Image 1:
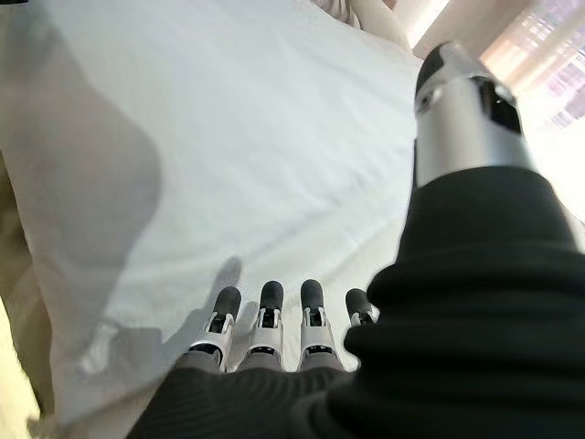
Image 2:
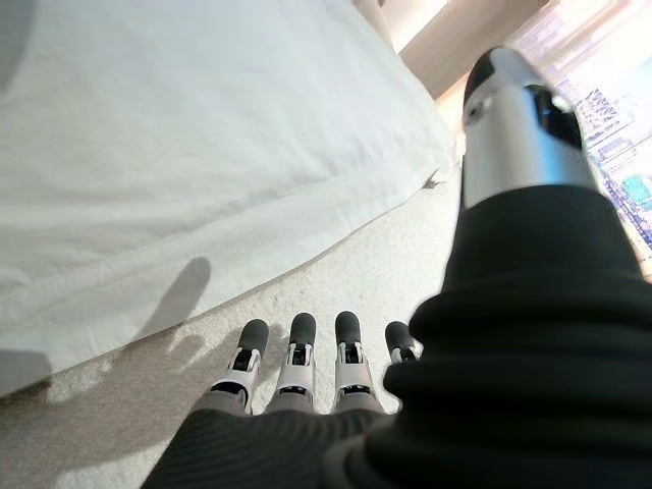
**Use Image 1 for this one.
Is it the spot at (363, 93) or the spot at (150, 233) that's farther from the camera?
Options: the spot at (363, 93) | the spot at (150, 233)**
the spot at (363, 93)

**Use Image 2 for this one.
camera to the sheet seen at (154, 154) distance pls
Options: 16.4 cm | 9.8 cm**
16.4 cm

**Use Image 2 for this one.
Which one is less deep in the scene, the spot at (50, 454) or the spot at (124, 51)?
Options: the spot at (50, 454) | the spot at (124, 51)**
the spot at (50, 454)

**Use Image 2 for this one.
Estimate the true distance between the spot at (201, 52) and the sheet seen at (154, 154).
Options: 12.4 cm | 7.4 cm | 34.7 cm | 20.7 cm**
7.4 cm

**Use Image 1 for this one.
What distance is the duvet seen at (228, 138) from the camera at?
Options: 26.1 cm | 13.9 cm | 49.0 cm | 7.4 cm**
26.1 cm

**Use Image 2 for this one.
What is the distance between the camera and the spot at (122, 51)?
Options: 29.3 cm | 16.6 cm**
16.6 cm

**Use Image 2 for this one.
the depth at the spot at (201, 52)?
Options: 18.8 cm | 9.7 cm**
18.8 cm

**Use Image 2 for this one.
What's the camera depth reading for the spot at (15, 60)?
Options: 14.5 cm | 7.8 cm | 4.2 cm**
14.5 cm

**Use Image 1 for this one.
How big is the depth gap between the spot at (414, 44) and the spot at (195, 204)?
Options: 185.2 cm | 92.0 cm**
185.2 cm

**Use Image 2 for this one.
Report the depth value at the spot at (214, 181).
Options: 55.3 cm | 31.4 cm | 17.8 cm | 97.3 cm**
17.8 cm

